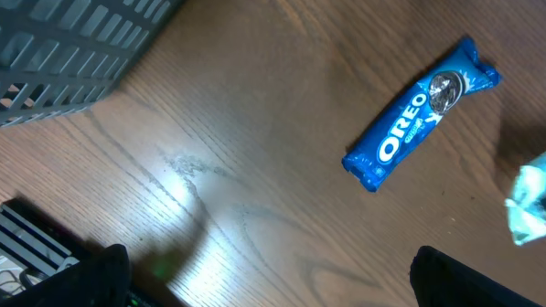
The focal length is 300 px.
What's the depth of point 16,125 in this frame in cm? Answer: 36
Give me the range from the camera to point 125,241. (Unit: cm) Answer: 38
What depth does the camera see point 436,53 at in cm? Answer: 35
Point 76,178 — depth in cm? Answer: 37
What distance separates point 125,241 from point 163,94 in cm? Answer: 20
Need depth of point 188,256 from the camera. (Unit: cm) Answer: 39
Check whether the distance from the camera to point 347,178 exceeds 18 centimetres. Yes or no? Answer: yes
